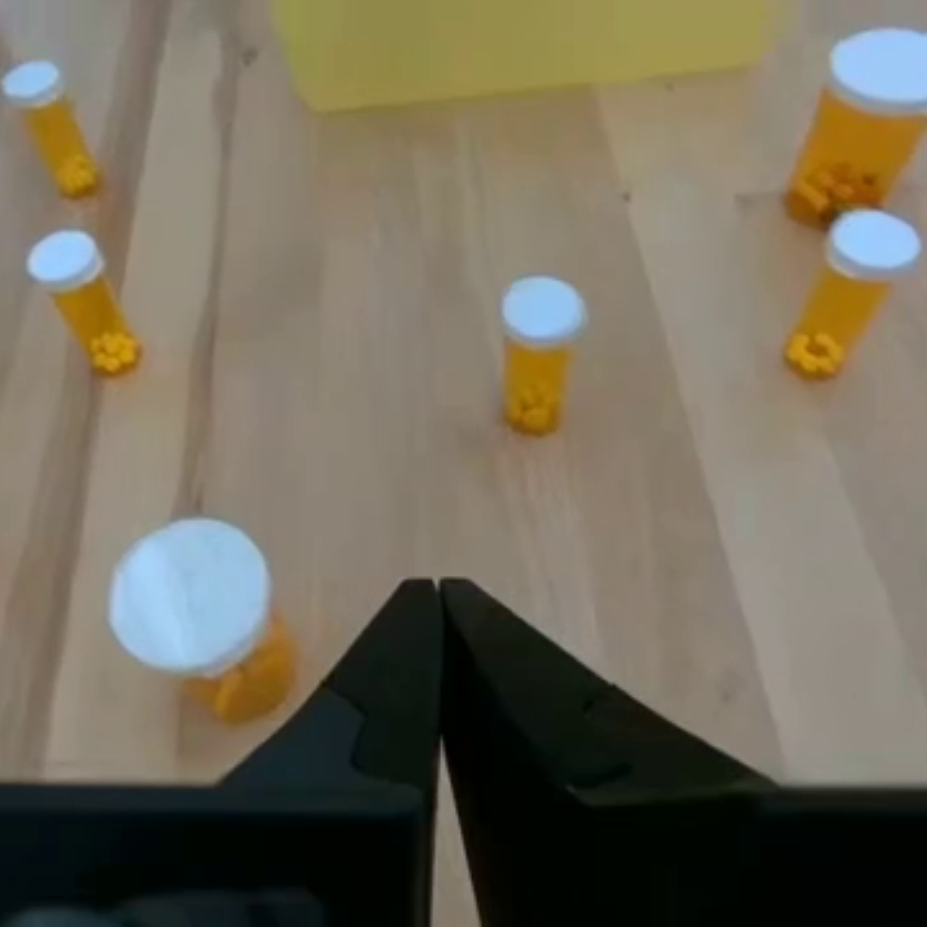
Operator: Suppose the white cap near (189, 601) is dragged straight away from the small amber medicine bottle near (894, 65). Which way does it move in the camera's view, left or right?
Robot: left
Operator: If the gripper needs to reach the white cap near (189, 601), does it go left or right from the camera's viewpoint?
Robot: left
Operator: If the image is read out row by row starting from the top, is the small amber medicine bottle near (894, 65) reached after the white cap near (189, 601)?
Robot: no
